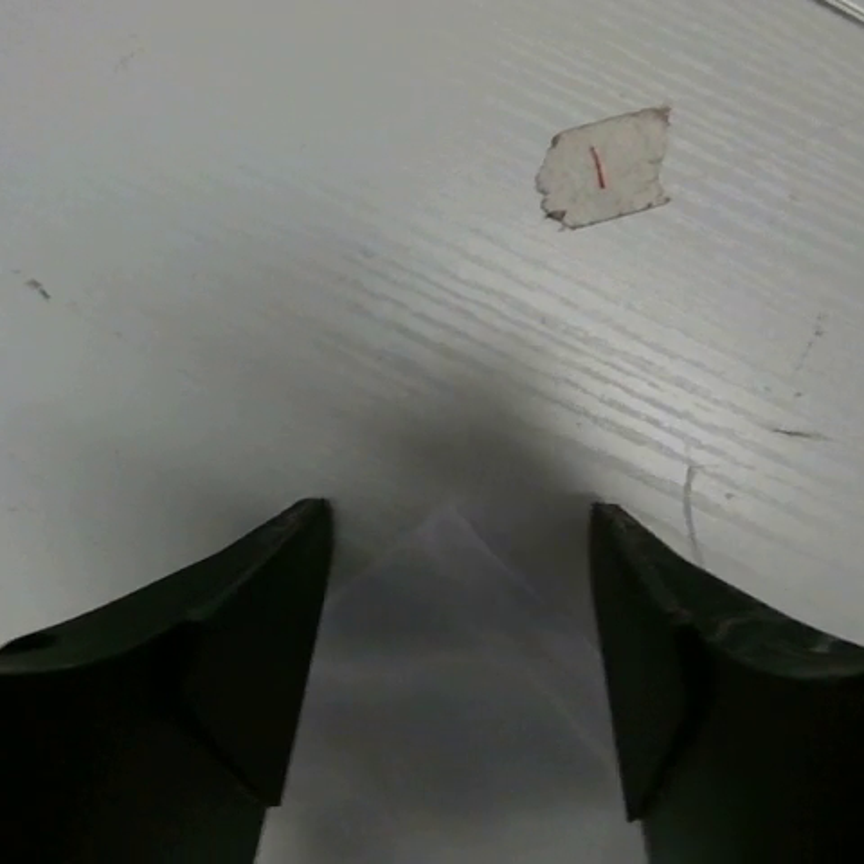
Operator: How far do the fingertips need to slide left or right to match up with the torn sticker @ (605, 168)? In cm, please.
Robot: Right: 3.1 cm.
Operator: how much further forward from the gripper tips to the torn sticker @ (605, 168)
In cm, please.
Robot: 5.5 cm.
